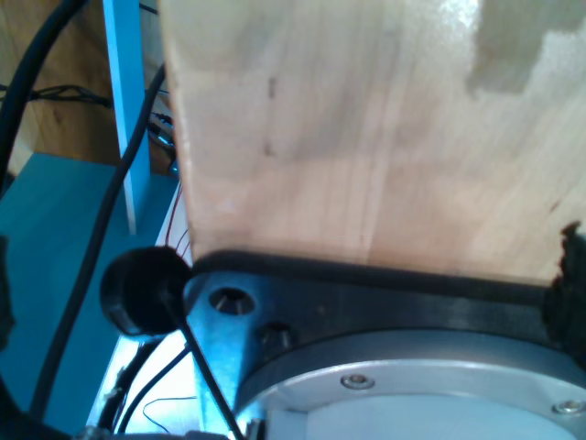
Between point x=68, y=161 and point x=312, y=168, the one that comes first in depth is point x=312, y=168.
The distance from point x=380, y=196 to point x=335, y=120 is 0.8in.
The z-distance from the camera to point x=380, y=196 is 4.7in.
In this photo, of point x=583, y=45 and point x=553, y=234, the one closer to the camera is point x=583, y=45.
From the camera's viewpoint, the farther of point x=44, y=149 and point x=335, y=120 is point x=44, y=149.
